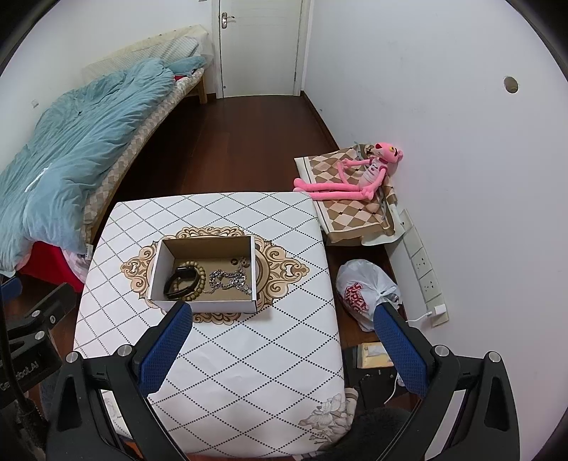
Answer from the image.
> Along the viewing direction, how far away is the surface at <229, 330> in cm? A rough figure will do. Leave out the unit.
35
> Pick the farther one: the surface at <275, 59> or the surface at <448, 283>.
surface at <275, 59>
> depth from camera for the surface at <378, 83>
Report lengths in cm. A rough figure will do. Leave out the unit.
73
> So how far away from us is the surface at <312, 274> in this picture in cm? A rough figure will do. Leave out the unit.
42
